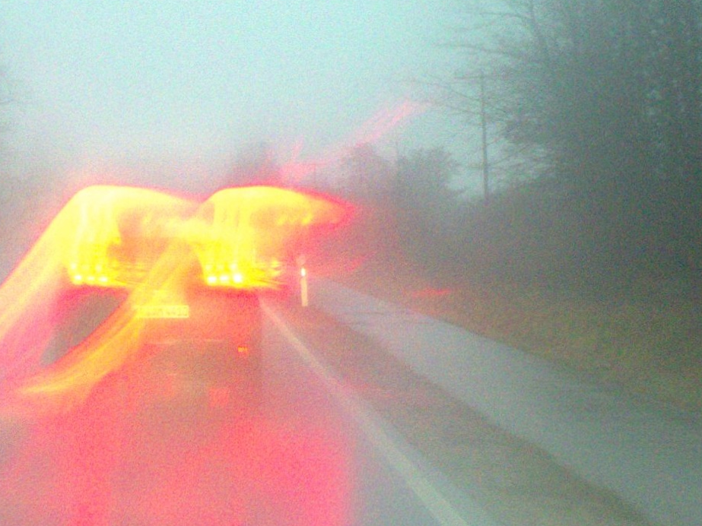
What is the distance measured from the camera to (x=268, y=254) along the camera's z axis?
67.9 ft

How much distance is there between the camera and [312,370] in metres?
20.9

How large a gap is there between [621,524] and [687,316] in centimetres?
2196

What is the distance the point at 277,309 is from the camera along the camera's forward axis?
20821 millimetres

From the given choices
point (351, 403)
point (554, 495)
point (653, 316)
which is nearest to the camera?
point (554, 495)

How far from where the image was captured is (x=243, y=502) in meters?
20.8

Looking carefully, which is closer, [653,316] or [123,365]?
[123,365]

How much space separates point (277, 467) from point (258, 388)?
25.6 inches

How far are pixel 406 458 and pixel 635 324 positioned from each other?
1932 centimetres

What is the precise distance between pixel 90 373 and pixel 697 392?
10039 mm

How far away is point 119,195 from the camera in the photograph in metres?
20.8

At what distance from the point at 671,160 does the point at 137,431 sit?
38539 millimetres

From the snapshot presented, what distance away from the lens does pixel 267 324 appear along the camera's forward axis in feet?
68.1

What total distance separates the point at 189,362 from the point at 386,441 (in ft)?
7.26

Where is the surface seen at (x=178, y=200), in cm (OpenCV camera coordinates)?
(-136, -49, 2060)

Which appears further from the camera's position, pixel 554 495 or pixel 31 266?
pixel 31 266

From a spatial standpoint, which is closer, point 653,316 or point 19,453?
point 19,453

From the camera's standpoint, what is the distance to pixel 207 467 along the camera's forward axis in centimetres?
2078

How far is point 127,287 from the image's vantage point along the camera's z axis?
20.7 metres

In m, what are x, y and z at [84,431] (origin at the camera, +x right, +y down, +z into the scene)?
(-2.12, 1.34, 20.70)

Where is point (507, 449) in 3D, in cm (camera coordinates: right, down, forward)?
(119, 142, 1999)

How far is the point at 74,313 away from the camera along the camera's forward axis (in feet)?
68.1

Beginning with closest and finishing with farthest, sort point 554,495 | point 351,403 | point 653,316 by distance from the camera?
point 554,495 < point 351,403 < point 653,316
